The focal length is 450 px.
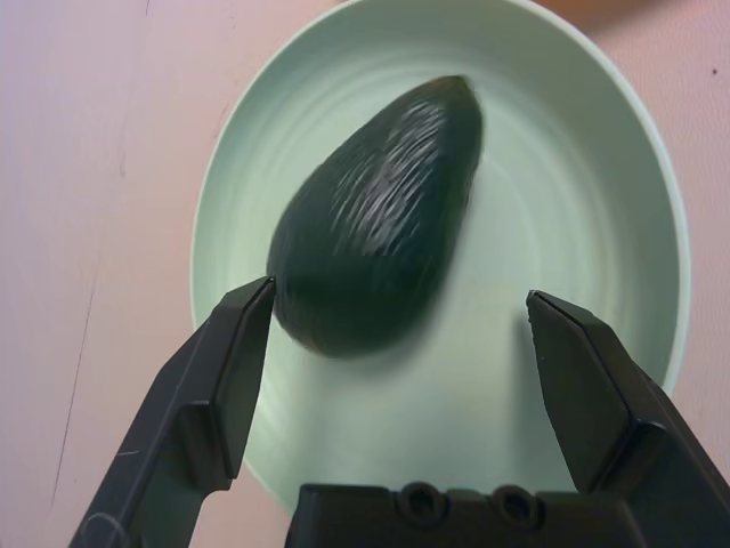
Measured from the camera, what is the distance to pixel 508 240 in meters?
0.14

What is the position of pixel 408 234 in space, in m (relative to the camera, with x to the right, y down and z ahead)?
(0.011, -0.011, 0.116)

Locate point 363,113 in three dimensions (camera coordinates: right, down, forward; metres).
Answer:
(-0.001, -0.060, 0.166)

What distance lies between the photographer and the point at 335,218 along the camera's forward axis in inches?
4.55

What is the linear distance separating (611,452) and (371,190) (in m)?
0.08

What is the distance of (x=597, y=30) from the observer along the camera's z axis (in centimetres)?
13.2

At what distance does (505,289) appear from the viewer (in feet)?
0.46

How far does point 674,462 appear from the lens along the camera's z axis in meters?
0.07

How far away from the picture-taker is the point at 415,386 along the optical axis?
0.16 metres

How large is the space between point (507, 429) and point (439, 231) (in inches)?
2.57

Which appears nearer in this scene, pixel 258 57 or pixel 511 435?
pixel 511 435

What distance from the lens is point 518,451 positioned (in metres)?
0.14

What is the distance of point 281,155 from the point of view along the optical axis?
0.18 metres

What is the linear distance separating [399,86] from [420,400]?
109 millimetres

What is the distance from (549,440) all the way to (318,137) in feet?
0.43

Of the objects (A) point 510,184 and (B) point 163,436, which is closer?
(B) point 163,436

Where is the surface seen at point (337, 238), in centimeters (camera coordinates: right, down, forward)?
(-0.7, -1.0, 11.5)

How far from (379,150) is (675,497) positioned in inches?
3.70

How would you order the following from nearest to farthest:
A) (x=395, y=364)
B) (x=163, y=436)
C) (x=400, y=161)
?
(x=163, y=436) → (x=400, y=161) → (x=395, y=364)

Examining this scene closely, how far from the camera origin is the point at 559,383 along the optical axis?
0.10m

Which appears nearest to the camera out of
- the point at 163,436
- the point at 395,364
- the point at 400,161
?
the point at 163,436

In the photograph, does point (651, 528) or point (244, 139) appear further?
point (244, 139)

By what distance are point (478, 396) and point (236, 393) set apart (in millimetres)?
84
